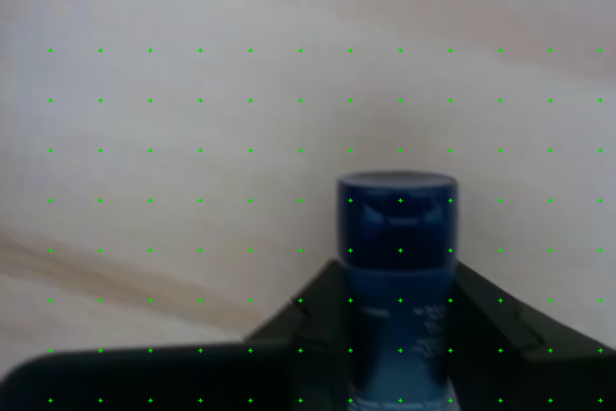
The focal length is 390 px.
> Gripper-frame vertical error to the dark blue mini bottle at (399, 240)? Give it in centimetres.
2.0 cm up
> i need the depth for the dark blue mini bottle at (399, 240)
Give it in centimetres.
Around 8.1 cm
